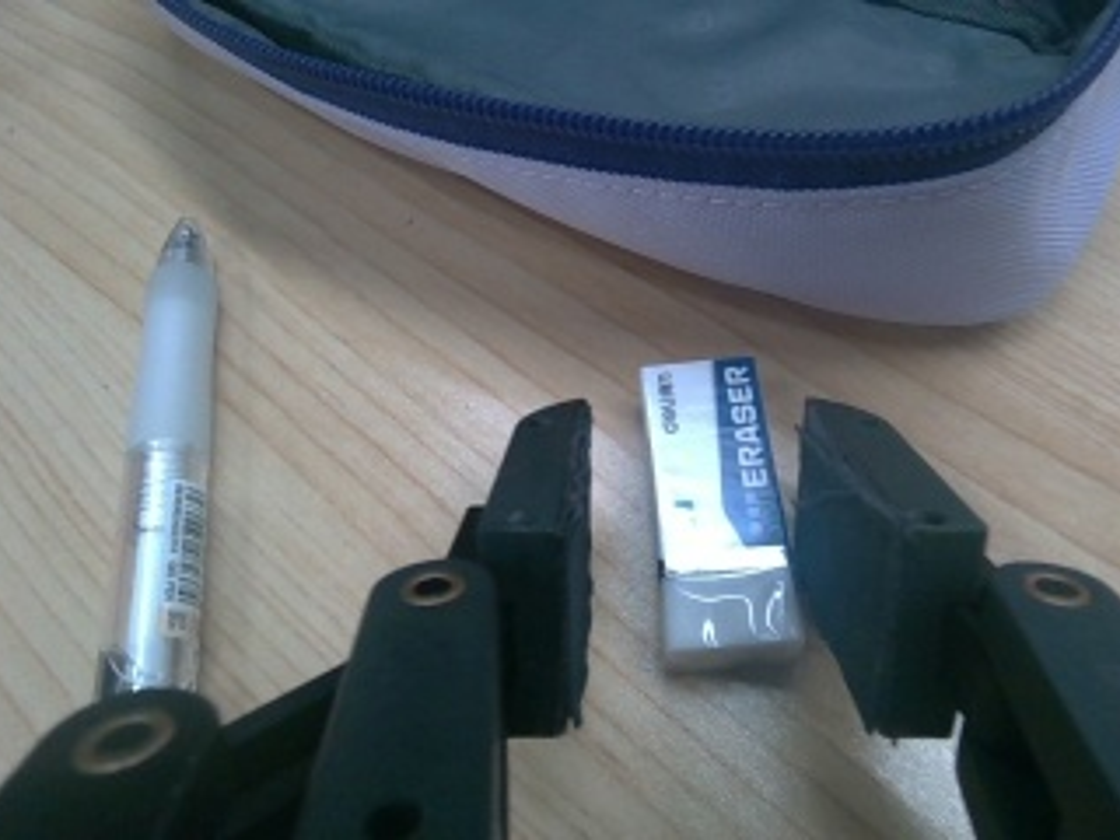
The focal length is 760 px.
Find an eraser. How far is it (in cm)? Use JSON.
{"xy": [733, 624], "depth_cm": 9.5}
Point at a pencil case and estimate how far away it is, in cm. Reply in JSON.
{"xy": [848, 152], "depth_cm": 9.0}
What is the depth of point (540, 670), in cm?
7.2
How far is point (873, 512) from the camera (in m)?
0.072
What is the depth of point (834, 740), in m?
0.097
